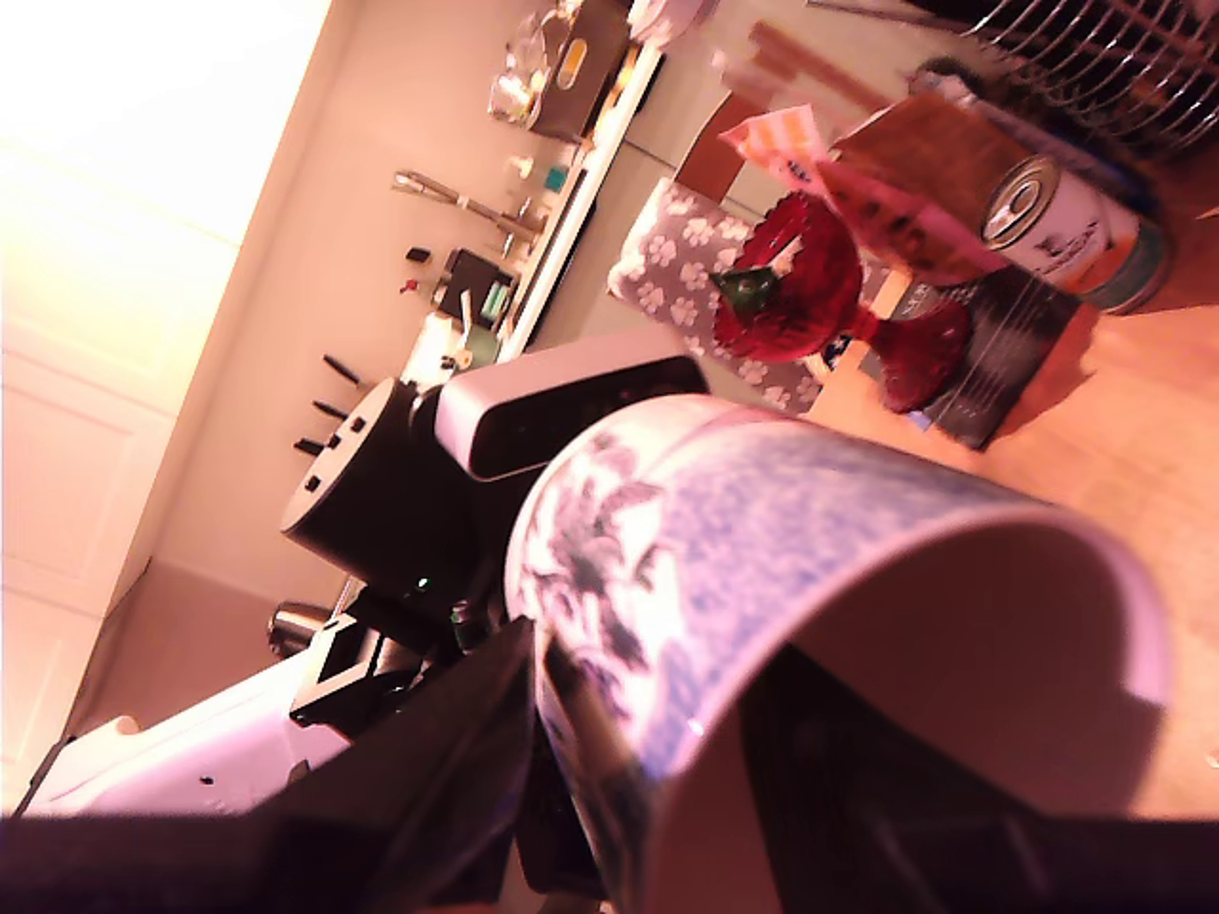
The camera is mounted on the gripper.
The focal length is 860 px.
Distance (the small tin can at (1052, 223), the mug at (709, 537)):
427 mm
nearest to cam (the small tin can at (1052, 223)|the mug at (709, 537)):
the mug
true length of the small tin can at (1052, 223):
100 mm
